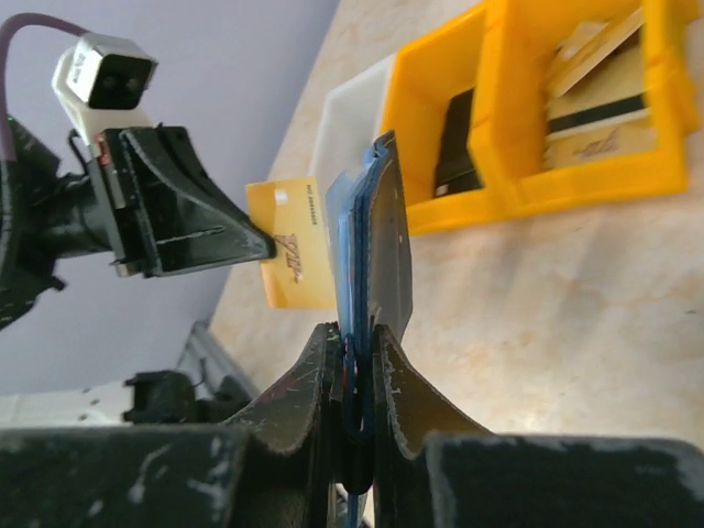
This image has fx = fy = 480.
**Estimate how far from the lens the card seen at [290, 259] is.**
30.8 centimetres

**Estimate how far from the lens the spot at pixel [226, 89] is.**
81.6 centimetres

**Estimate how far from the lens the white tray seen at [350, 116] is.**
55.7 centimetres

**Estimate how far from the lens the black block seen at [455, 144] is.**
46.3 centimetres

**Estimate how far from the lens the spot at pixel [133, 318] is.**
82.6 centimetres

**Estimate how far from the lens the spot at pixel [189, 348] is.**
86.0 centimetres

